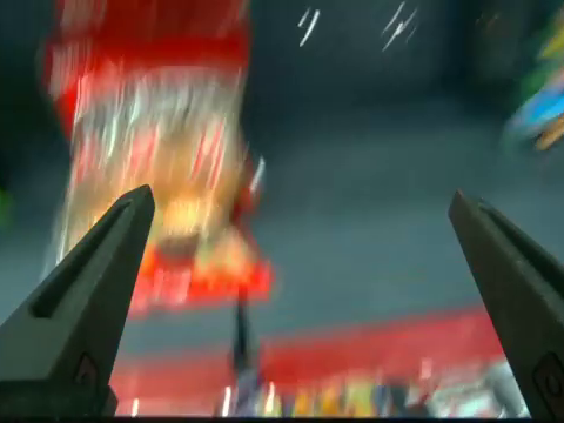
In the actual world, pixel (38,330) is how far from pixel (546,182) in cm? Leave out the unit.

43.9

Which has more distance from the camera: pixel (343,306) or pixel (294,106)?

pixel (294,106)

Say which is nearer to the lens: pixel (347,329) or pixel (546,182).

pixel (347,329)

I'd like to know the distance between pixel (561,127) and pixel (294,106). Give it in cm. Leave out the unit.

28.7

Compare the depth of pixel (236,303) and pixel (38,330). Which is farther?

pixel (236,303)

